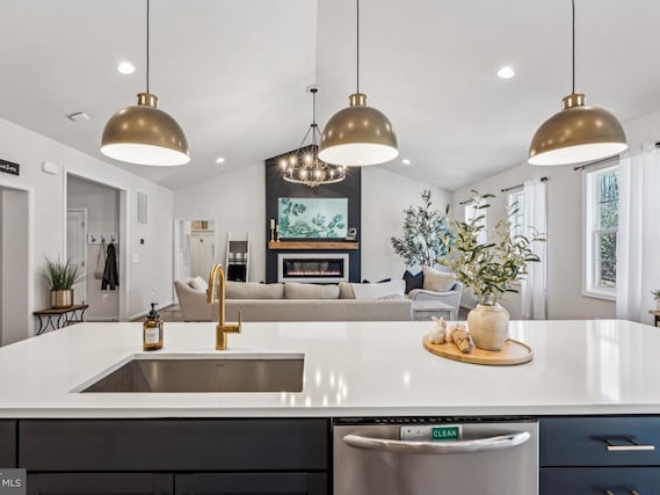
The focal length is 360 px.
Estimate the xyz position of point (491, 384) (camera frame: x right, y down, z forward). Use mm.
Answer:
(474, 404, 1077)

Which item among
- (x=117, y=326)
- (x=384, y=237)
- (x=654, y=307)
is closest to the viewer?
(x=117, y=326)

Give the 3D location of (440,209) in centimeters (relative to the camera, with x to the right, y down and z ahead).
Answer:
(252, -88, 835)

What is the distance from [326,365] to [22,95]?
376 centimetres

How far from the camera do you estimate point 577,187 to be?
15.4 feet

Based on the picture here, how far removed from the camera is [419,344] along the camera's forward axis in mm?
1501

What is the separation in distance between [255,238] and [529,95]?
576cm

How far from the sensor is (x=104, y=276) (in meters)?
5.63

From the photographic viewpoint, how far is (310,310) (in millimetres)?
3717

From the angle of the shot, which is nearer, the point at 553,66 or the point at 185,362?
the point at 185,362

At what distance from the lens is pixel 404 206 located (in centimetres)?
837

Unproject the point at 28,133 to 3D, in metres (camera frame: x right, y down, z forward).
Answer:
(-3.18, -1.20, 3.65)

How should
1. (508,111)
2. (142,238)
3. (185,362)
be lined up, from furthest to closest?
(142,238)
(508,111)
(185,362)

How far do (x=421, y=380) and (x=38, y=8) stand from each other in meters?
3.27

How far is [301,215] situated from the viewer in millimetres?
7934

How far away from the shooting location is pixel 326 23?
3450 millimetres

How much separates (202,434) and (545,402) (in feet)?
2.93

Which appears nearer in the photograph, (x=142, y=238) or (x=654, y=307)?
(x=654, y=307)

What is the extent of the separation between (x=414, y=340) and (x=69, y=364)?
52.0 inches

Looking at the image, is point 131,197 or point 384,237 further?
point 384,237

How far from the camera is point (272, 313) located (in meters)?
3.66

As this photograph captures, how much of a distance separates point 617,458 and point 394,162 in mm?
7107

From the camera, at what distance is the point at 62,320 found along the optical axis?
14.1 ft
